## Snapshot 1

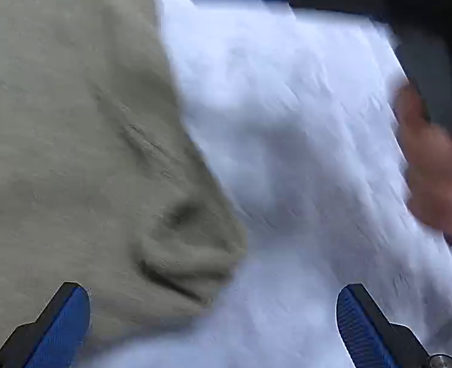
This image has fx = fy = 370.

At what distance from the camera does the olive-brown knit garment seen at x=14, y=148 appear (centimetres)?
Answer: 19.5 cm
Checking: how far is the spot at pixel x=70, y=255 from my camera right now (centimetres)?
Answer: 18.3 cm
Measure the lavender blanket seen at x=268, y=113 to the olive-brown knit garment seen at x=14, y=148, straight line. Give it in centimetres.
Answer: 19.6 cm
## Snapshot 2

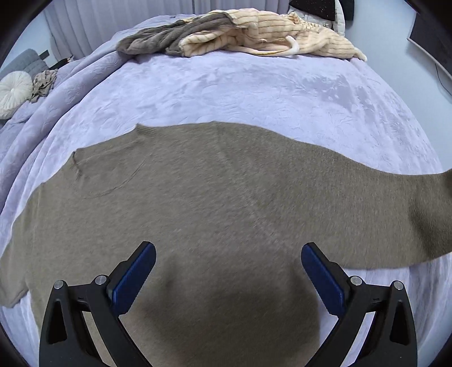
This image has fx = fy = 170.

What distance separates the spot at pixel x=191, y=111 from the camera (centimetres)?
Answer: 24.5 cm
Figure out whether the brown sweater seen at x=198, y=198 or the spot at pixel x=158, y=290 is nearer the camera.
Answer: the spot at pixel x=158, y=290
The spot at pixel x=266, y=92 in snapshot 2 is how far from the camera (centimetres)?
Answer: 26.5 cm
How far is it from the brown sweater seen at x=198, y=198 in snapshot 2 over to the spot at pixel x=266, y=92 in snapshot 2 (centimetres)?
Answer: 22.0 cm
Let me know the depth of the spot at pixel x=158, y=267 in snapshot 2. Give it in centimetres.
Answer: 15.4 cm
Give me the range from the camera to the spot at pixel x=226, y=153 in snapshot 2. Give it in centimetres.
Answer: 21.0 cm
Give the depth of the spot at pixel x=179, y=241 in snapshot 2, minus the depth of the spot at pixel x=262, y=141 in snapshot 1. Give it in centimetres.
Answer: -11.6 cm
